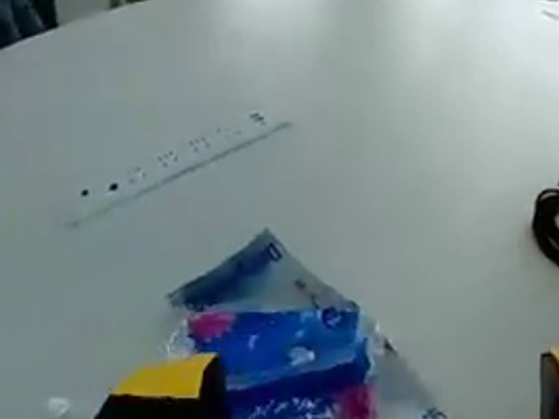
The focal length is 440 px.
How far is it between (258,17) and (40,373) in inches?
28.62

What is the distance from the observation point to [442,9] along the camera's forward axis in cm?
88.5

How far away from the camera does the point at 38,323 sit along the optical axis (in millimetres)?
335

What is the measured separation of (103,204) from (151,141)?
0.111 meters

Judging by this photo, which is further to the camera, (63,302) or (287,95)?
(287,95)

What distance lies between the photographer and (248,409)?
0.877ft

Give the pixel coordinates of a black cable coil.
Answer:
[551, 233]

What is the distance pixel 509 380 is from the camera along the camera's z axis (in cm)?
28.6

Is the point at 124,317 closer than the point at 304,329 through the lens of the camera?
No

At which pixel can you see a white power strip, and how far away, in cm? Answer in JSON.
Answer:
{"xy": [172, 164], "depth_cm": 48.1}

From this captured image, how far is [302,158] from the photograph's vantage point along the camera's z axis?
1.600ft

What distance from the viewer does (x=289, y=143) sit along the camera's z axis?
50.8 cm

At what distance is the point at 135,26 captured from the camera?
2.606 ft

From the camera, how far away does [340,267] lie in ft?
1.242

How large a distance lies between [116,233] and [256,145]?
0.191 m

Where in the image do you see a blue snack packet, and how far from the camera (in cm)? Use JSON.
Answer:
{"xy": [298, 369], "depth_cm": 27.5}

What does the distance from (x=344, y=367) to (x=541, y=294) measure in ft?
0.669

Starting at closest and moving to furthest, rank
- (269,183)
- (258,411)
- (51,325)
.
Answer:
(258,411) < (51,325) < (269,183)

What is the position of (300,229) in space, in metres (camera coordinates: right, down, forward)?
(0.019, 0.018, 0.411)

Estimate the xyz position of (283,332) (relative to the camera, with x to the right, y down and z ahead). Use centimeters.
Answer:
(0.0, 8.7, 30.8)

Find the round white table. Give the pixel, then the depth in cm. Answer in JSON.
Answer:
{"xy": [392, 89], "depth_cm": 60.1}
